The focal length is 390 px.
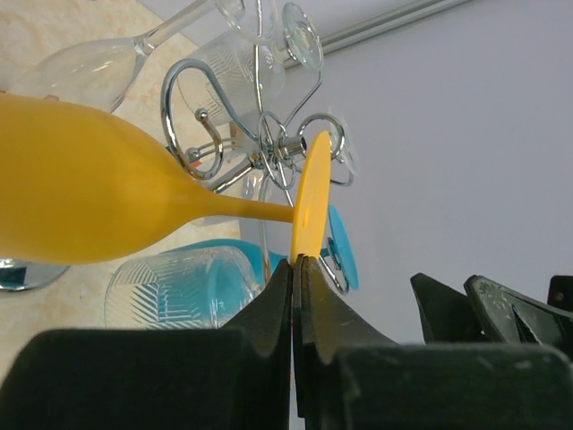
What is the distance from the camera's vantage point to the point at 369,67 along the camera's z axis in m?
0.787

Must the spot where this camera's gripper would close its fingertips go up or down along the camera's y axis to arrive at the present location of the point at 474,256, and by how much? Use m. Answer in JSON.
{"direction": "down", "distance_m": 0.053}

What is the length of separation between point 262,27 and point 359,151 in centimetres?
55.0

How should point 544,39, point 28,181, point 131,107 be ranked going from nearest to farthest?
1. point 28,181
2. point 131,107
3. point 544,39

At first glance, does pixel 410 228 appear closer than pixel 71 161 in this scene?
No

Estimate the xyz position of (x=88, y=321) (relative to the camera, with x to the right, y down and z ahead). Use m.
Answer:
(-0.239, 0.128, 0.472)

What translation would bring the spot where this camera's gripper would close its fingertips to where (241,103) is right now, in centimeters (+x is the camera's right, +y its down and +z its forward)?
(-3.6, -9.6, 11.9)

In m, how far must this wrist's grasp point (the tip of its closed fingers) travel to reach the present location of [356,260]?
0.621

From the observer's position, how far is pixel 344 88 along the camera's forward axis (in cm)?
80.7

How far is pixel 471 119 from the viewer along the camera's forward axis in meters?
0.686

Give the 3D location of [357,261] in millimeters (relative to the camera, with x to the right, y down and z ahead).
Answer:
(139, 90, 751)

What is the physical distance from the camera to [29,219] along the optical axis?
13.5cm

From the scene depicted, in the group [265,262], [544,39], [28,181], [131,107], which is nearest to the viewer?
[28,181]

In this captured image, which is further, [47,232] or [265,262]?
[265,262]

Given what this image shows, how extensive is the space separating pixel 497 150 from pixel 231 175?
568 mm

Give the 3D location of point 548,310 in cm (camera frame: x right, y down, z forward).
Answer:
(19.1, 6.9, 27.3)

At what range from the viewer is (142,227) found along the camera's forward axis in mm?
145

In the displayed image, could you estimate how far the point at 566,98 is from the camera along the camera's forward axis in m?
0.622

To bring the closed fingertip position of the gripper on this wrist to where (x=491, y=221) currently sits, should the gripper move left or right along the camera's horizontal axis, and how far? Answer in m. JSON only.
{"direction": "right", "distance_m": 0.347}

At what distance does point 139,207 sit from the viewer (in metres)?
0.141

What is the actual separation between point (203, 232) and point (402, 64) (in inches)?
19.86

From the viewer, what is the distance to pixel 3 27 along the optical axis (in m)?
0.446

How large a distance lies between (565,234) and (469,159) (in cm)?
19.3

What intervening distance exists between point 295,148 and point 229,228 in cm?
52.4

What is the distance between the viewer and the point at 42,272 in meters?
0.419

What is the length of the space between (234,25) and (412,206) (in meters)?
0.566

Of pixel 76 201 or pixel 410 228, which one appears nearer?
pixel 76 201
